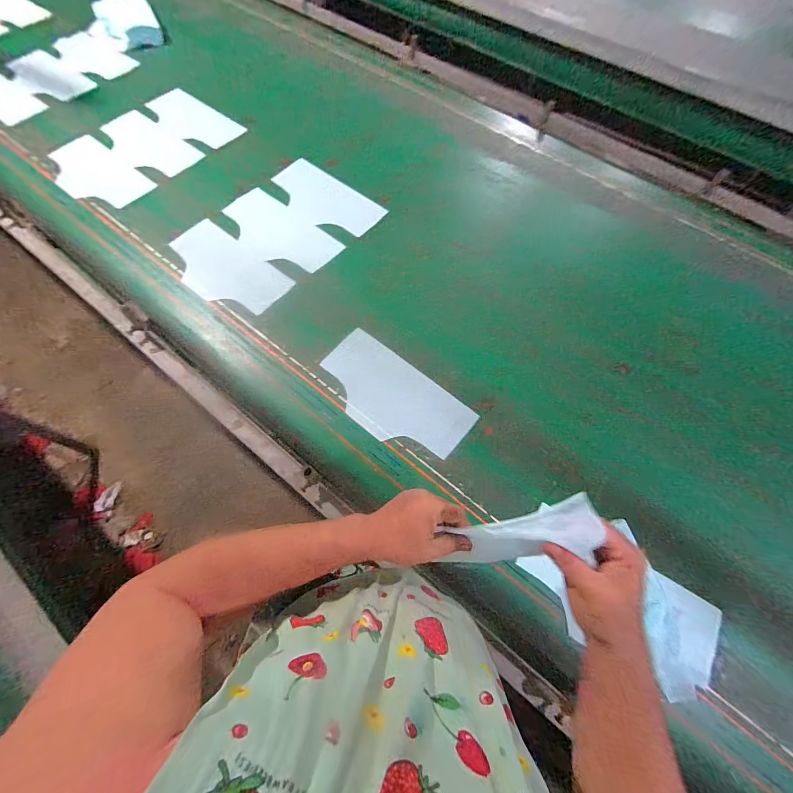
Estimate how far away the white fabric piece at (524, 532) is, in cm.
38.4
